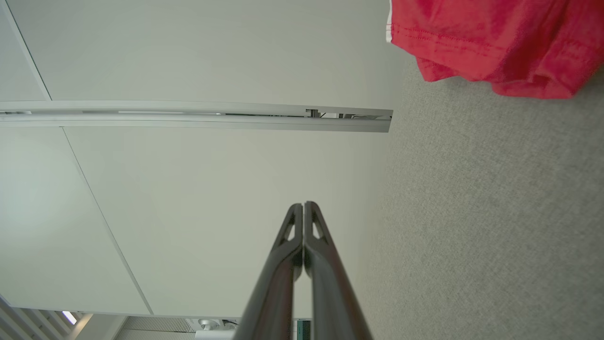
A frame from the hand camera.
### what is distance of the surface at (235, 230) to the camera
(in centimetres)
86.7 cm

